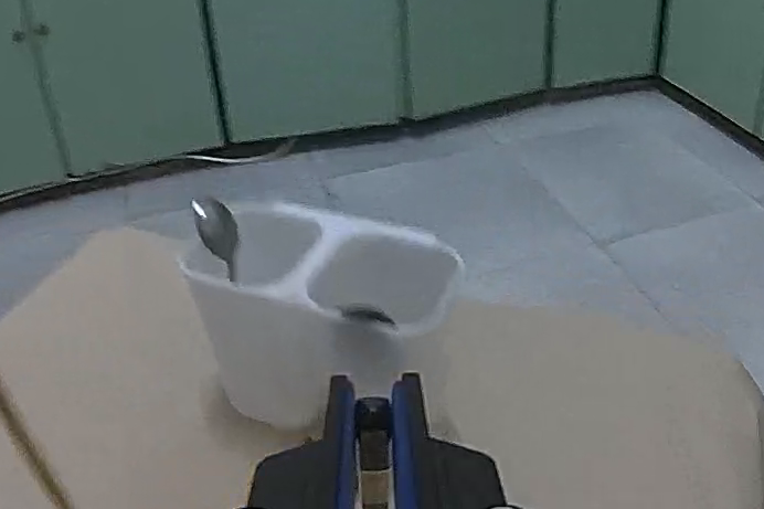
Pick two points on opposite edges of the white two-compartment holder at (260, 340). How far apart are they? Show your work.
Actual span ≈ 13.8 cm
Edge pixels: (296, 426), (334, 210)
Span in pixels = √((334 − 296)² + (426 − 210)²) = 219 px
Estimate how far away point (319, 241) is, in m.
0.379
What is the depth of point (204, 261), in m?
0.385
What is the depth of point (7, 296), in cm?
136.9
